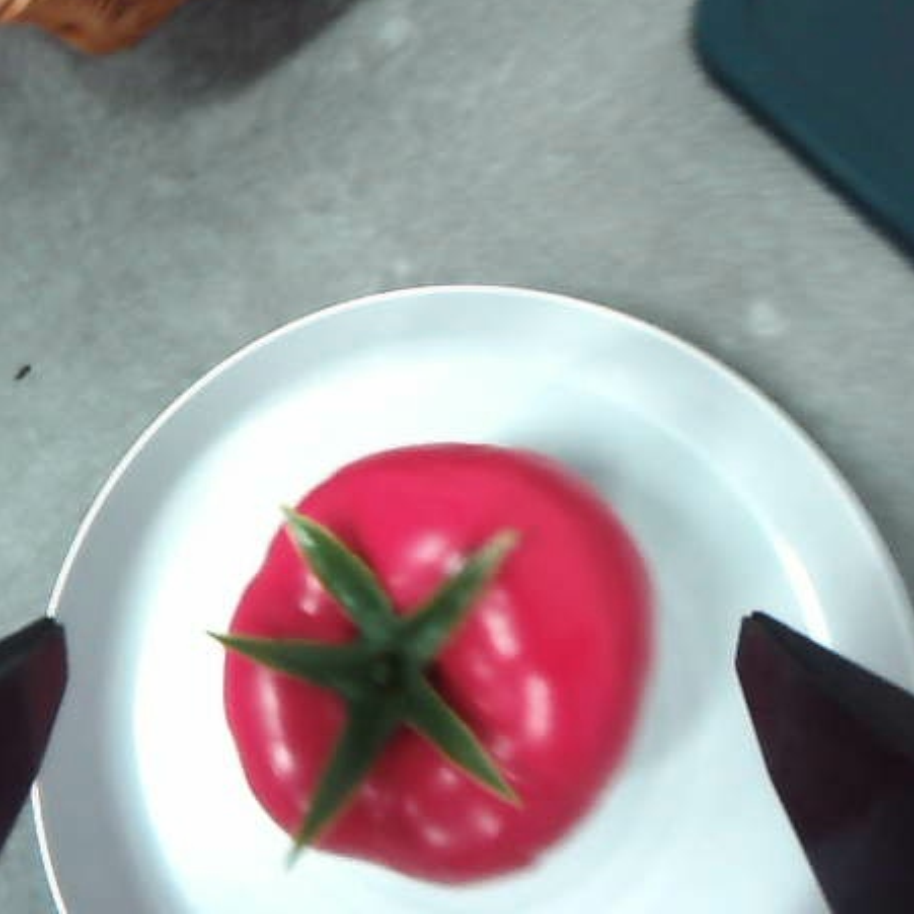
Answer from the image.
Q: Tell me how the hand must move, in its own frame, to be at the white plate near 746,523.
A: 76mm right, 22mm down, 77mm forward
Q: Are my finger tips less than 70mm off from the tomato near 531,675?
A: Yes
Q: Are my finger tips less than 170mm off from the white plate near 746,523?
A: Yes
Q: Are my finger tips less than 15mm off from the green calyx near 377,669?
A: No
